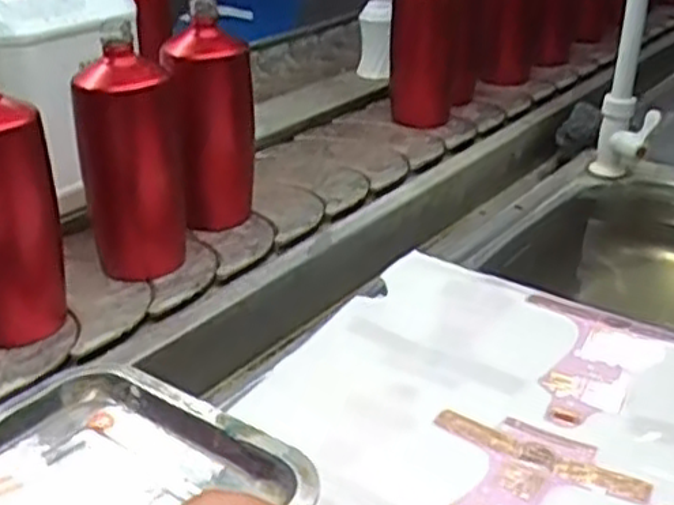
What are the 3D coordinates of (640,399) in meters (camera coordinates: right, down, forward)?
(0.203, 0.098, 0.583)

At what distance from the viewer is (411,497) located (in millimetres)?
513

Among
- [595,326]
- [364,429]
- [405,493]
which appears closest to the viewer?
[405,493]

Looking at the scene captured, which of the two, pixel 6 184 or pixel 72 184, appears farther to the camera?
pixel 72 184

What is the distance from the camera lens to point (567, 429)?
1.876 feet

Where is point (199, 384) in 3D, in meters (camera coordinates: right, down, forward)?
(-0.112, 0.108, 0.703)

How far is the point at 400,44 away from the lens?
1.089 metres

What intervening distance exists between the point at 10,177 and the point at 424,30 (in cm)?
57.7

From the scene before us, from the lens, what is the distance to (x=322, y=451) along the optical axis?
54.0 centimetres

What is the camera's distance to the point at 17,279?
0.627 m

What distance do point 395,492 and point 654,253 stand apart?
51.4 cm

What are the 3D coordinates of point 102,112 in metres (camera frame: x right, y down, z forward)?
(-0.190, -0.114, 0.695)

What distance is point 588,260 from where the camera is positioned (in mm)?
1089

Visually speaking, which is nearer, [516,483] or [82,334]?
[516,483]

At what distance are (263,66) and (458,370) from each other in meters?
0.910

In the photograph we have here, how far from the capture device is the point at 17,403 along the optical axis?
1.729 feet

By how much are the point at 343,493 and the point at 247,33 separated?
5.127 ft

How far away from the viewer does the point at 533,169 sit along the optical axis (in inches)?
43.20

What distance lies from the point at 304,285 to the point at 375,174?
8.69 inches

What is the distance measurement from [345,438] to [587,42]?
0.989m

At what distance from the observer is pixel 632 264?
0.947 m

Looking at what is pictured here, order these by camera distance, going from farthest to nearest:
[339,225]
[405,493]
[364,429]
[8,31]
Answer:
1. [339,225]
2. [8,31]
3. [364,429]
4. [405,493]
